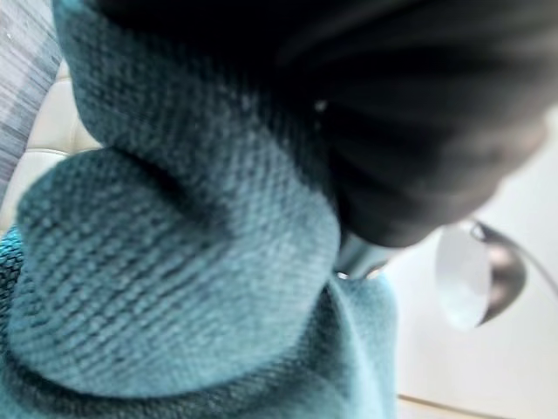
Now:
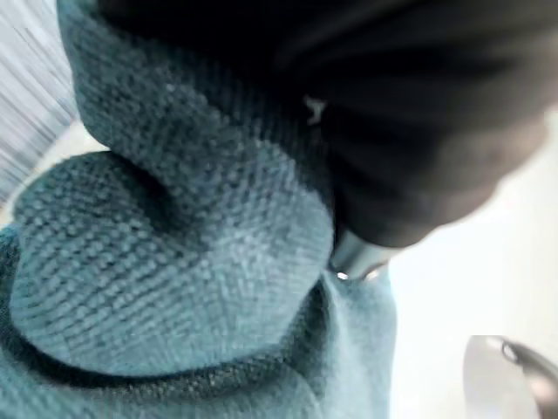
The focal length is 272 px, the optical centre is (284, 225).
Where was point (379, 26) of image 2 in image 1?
on the gripper
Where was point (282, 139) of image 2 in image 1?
moved
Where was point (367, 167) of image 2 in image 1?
on the gripper
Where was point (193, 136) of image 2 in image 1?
moved
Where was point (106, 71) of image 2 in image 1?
moved
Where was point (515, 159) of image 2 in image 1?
on the gripper
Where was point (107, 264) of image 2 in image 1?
moved
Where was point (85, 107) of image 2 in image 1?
on the gripper
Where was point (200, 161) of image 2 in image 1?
moved
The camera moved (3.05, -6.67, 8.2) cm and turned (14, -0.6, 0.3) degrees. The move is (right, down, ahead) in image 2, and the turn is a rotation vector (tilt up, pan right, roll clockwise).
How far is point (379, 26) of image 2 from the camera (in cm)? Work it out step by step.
In image 1: it moves with the camera, so can't triangulate
Depth ≈ 4.4 cm
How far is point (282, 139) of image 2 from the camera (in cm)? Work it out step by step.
In image 1: it moved, so can't triangulate
Depth ≈ 6.4 cm
